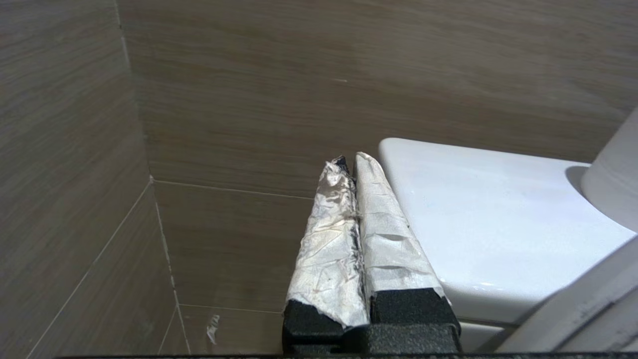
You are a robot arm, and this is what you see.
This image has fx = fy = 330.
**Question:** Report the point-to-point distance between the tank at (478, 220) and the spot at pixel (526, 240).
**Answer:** 3.3 cm.

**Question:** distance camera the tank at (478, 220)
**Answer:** 23.9 cm.

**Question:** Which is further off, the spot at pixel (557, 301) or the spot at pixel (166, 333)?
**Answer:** The spot at pixel (166, 333).

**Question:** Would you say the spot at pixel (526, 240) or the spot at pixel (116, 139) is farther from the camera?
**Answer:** The spot at pixel (116, 139).

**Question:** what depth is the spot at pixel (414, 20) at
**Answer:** 39.0 cm.

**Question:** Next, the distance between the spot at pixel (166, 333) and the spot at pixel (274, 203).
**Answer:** 39.3 cm.

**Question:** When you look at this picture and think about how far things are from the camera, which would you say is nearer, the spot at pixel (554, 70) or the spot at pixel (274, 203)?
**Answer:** The spot at pixel (554, 70).

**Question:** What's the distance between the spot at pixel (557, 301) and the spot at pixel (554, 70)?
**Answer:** 34.4 cm.

